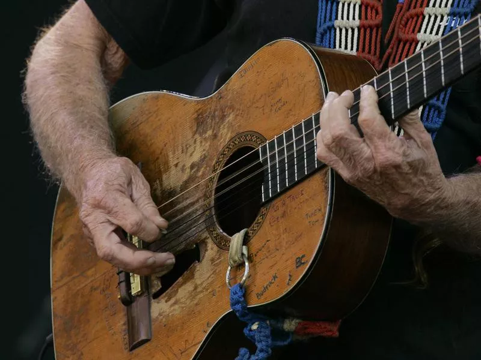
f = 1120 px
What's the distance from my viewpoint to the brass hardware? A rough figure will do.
1.4 metres
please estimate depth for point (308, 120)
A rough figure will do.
1.2 metres
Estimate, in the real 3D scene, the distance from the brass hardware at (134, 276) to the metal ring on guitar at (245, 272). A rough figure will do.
0.2 metres
